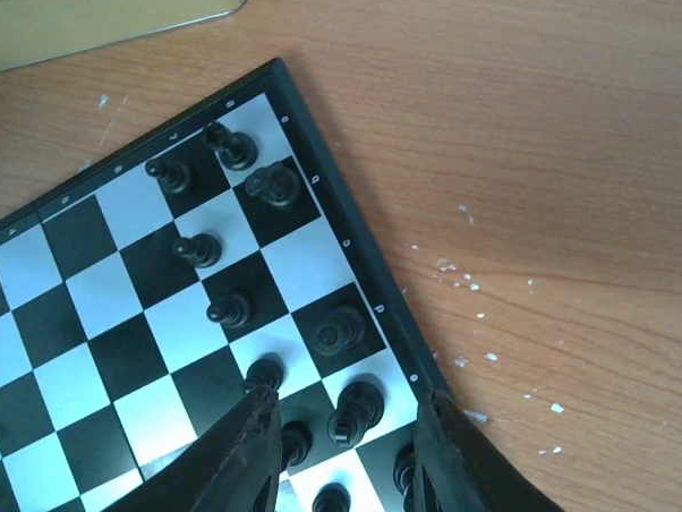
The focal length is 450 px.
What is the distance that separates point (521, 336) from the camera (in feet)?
0.64

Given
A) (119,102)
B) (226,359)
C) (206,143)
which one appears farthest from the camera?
(119,102)

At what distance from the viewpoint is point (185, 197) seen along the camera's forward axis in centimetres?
20.7

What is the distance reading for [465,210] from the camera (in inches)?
7.93

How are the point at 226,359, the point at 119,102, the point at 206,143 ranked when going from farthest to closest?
the point at 119,102 → the point at 226,359 → the point at 206,143

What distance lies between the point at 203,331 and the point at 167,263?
0.118 ft

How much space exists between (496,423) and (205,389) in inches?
5.12

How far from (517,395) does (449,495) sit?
0.14 m

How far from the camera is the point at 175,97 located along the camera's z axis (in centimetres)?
22.9

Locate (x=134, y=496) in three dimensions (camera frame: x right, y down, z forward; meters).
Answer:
(-0.024, 0.028, 0.052)

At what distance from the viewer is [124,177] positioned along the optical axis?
0.21 metres

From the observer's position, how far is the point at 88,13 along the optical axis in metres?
0.21

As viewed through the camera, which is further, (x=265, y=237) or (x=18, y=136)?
(x=18, y=136)

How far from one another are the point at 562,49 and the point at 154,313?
0.730 ft

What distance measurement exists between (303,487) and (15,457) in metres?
0.14

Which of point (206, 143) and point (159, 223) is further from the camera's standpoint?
point (159, 223)

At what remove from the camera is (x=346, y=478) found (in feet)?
0.61

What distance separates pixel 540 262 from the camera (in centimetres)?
19.4

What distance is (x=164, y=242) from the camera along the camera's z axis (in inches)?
8.14

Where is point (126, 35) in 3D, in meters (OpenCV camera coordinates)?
(-0.112, -0.115, 0.230)

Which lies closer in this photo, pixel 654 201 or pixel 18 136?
pixel 654 201

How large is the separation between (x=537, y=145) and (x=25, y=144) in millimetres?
265

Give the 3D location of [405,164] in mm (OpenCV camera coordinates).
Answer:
(30, -43, 207)
